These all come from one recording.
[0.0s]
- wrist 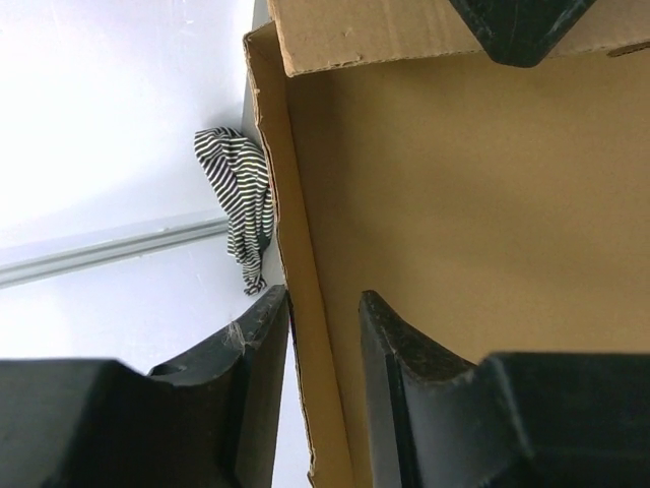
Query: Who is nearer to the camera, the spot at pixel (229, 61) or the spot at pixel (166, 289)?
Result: the spot at pixel (229, 61)
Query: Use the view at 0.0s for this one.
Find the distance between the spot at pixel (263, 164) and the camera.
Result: approximately 0.59 m
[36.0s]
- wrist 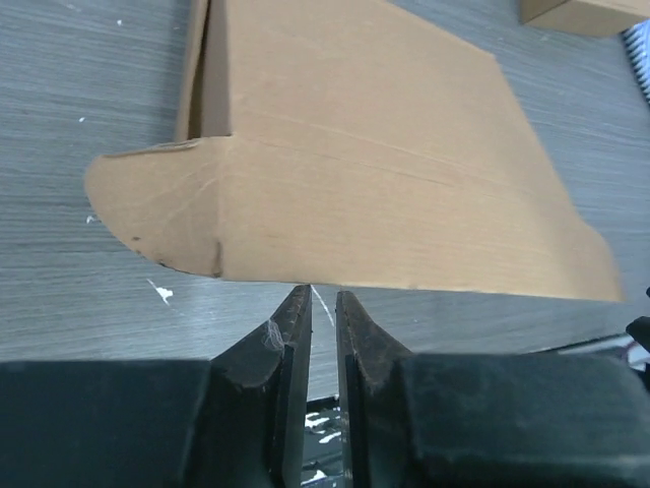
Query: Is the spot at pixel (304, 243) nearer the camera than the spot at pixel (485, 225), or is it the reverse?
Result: the spot at pixel (304, 243)
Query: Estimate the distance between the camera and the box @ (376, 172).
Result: approximately 0.20 m
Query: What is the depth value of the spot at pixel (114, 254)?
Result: approximately 0.27 m
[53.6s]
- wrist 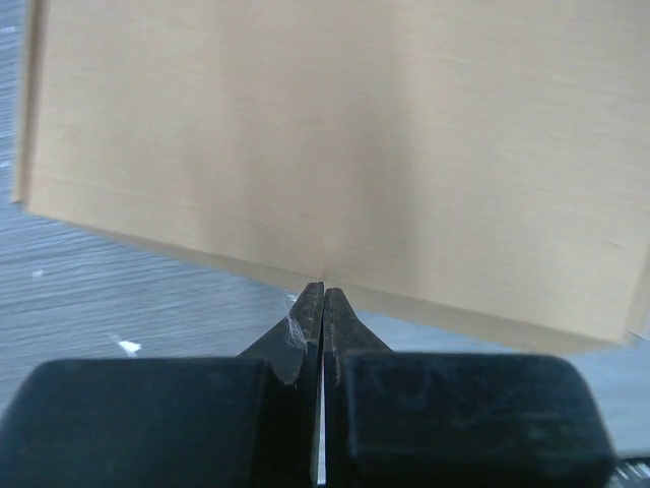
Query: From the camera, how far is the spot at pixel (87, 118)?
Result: approximately 0.21 m
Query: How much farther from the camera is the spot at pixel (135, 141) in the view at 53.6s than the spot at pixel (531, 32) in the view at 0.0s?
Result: 0.11 m
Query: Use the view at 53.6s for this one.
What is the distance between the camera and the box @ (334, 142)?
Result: approximately 0.19 m
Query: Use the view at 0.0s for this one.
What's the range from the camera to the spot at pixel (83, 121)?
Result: approximately 0.57 m
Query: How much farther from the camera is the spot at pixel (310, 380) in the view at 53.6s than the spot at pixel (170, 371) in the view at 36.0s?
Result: 0.04 m
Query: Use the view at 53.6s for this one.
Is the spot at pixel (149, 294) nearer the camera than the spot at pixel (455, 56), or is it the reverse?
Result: the spot at pixel (455, 56)
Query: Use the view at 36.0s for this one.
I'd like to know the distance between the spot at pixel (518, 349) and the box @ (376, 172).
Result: approximately 0.38 m
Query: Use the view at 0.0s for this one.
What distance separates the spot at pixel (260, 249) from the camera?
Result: approximately 0.71 m
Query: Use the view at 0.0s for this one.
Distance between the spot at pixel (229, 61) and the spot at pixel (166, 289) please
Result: approximately 0.43 m
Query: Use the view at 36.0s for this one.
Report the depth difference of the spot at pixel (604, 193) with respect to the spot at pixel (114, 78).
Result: approximately 0.30 m
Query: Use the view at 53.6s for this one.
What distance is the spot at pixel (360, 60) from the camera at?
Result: approximately 0.19 m
